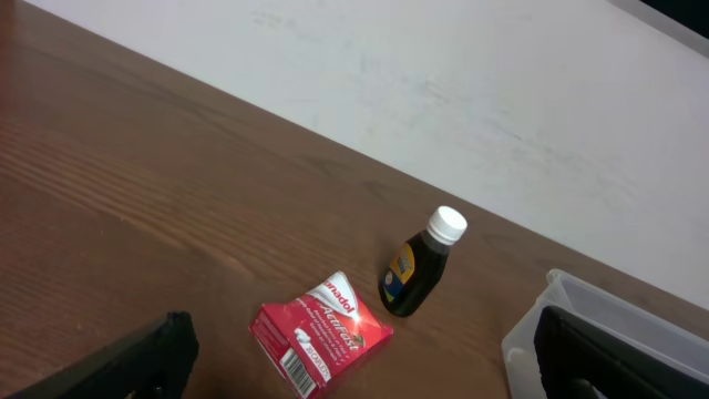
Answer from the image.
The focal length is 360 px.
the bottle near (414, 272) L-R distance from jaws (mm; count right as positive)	+52
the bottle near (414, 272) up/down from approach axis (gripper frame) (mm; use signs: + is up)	-127
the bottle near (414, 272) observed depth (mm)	322
